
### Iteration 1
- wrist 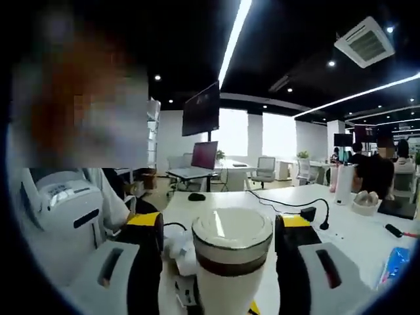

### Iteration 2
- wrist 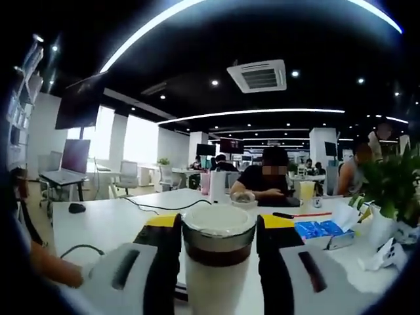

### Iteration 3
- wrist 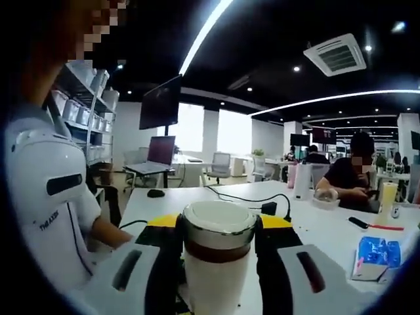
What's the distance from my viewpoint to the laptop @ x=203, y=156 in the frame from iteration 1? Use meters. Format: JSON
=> {"result_m": 1.15}
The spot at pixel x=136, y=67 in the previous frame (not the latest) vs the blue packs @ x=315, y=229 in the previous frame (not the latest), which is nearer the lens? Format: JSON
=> {"result": "blue packs @ x=315, y=229 in the previous frame (not the latest)"}
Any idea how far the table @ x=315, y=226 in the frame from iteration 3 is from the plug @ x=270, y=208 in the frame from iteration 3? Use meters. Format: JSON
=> {"result_m": 0.21}
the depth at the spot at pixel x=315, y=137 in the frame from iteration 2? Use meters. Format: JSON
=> {"result_m": 4.44}
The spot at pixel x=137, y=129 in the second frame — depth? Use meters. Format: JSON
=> {"result_m": 4.86}
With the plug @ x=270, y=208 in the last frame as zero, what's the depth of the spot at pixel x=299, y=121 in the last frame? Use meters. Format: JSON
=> {"result_m": 4.84}
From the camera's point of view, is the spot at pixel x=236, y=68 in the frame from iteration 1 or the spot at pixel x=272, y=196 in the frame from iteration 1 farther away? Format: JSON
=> {"result": "spot at pixel x=236, y=68 in the frame from iteration 1"}
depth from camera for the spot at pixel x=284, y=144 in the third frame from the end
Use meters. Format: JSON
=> {"result_m": 5.23}
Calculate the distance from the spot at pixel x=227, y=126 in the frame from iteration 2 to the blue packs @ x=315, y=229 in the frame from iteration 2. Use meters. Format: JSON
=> {"result_m": 5.92}
